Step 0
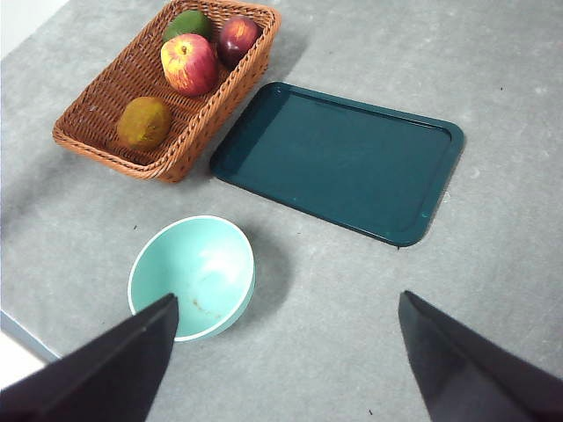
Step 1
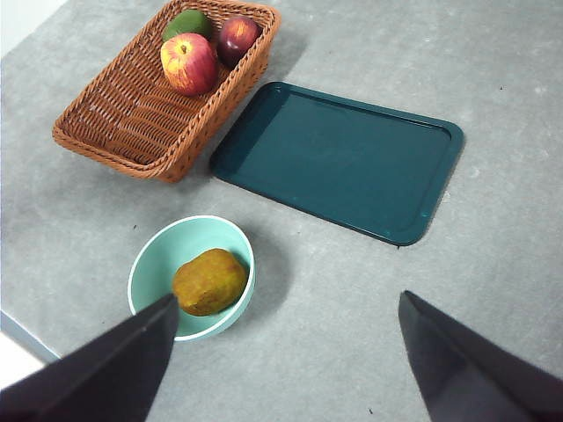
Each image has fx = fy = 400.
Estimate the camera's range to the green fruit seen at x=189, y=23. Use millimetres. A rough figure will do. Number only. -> 540
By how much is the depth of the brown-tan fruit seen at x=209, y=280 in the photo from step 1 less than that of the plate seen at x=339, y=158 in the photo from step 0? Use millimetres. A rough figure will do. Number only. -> 92
